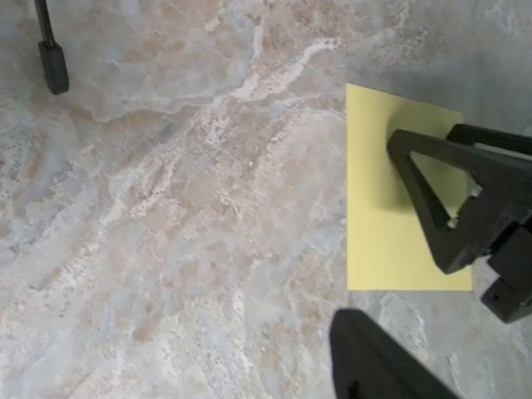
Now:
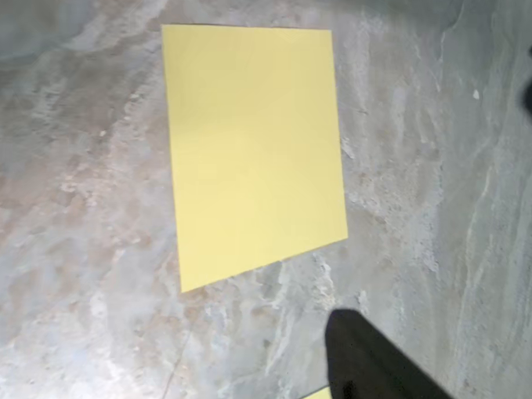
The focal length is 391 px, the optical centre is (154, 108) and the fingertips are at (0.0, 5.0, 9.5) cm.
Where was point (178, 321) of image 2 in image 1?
[296, 335]
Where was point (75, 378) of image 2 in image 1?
[217, 359]
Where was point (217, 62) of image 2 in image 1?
[335, 123]
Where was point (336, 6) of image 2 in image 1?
[431, 91]
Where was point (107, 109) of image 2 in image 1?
[255, 146]
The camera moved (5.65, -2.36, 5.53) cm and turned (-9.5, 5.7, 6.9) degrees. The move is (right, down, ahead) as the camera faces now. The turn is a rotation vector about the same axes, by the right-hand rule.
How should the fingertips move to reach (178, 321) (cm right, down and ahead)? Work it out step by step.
In image 1: (296, 335)
Lens distortion: small
With the camera's turn undone = (296, 335) rotated by (9.5, -5.7, -6.9) degrees = (265, 236)
Shift in x = 265 - 178 = 87 px
Pixels from centre = 265 - 154 = 111 px
Depth = (focal length × move right - pixels from centre × move ahead) / shift = (391 × 5.65 - 111 × 5.53) / 87 = (2209.15 - 613.83) / 87 = 1595.32 / 87 = 18.3 cm
Right of the camera ≈ 1.2 cm
Down from the camera ≈ 9.3 cm
From the fingertips = (right, down, depth) - fingertips = (1.2, 9.3, 18.3) - (0.0, 5.0, 9.5) = (1.2, 4.3, 8.8) cm
Between the fingers? no
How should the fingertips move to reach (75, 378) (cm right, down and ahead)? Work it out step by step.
In image 1: (217, 359)
Lens distortion: small
With the camera's turn undone = (217, 359) rotated by (9.5, -5.7, -6.9) degrees = (197, 267)
Shift in x = 197 - 75 = 122 px
Pixels from centre = 197 - 154 = 43 px
Depth = (focal length × move right - pixels from centre × move ahead) / shift = (391 × 5.65 - 43 × 5.53) / 122 = (2209.15 - 237.79) / 122 = 1971.36 / 122 = 16.2 cm
Right of the camera ≈ -3.2 cm
Down from the camera ≈ 10.5 cm
From the fingertips = (right, down, depth) - fingertips = (-3.2, 10.5, 16.2) - (0.0, 5.0, 9.5) = (-3.2, 5.5, 6.7) cm
Between the fingers? no
